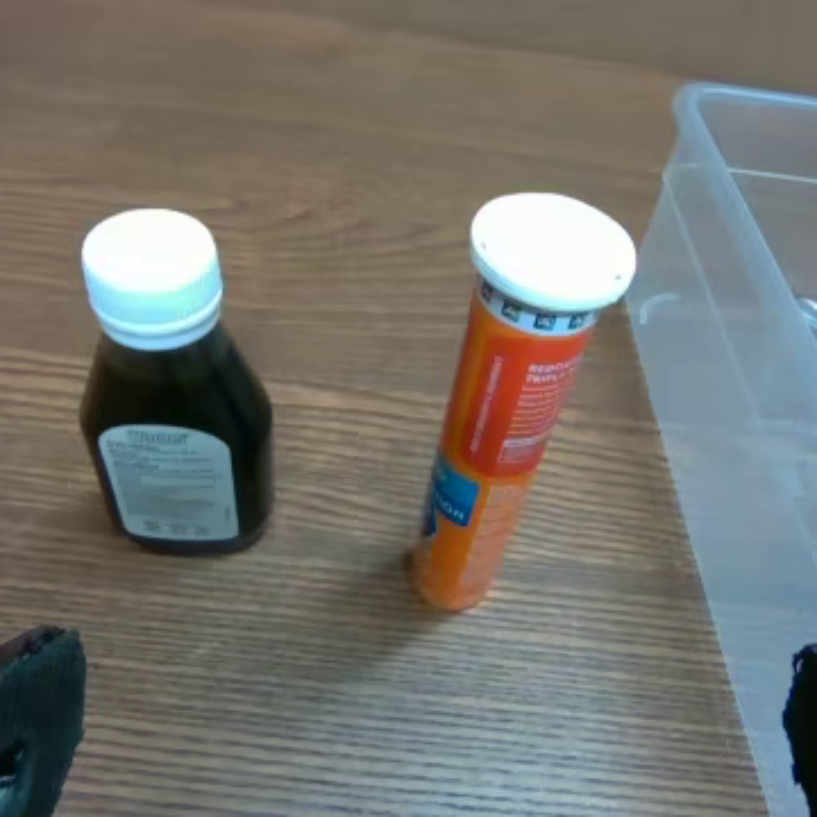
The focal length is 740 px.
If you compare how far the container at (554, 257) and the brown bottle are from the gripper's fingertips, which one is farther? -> the brown bottle
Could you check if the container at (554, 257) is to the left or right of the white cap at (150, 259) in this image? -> right
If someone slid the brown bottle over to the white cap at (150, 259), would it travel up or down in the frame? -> up
